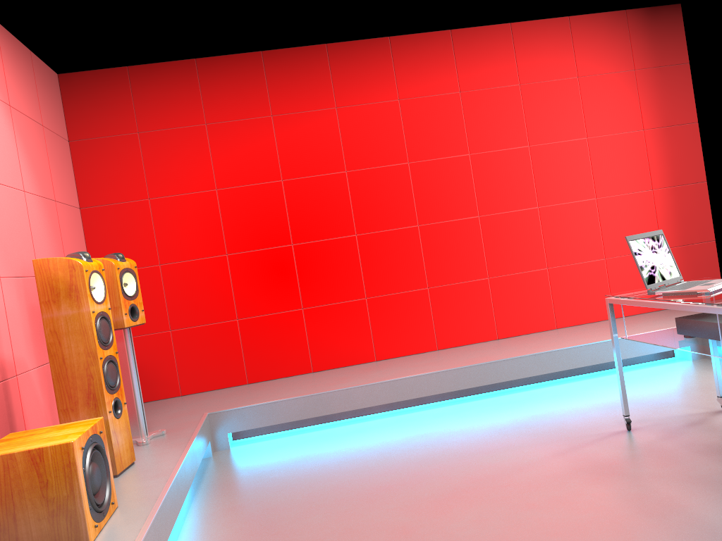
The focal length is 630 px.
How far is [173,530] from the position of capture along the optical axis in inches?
110

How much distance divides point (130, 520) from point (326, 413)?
6.09ft

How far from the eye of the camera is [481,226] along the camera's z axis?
4990mm

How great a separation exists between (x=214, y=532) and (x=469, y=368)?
2059 millimetres

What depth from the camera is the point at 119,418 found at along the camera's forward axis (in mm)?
2946

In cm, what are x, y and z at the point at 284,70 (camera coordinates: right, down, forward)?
(-59, -153, 480)

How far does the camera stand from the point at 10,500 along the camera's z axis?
2.07 metres

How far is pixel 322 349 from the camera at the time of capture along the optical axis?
4.83m

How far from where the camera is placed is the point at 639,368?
4.37 metres

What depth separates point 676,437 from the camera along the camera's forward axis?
2951 mm

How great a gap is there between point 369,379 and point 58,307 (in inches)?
81.2

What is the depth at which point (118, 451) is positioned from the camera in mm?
2893

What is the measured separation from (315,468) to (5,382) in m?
1.59

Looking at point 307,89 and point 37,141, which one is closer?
point 37,141

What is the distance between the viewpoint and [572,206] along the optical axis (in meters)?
5.09

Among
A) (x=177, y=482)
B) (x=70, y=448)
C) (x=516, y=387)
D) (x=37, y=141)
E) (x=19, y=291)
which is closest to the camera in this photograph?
(x=70, y=448)

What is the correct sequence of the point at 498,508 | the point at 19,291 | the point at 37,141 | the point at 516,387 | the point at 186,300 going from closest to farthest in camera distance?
the point at 498,508 < the point at 19,291 < the point at 37,141 < the point at 516,387 < the point at 186,300

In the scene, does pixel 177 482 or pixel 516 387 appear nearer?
pixel 177 482

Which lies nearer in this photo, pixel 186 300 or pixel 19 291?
pixel 19 291

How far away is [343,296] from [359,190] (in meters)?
0.83

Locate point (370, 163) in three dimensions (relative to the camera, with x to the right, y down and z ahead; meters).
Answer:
(0.07, -0.83, 4.88)

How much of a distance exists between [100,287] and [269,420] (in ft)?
4.89

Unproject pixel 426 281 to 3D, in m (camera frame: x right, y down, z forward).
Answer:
(0.51, 0.09, 4.93)
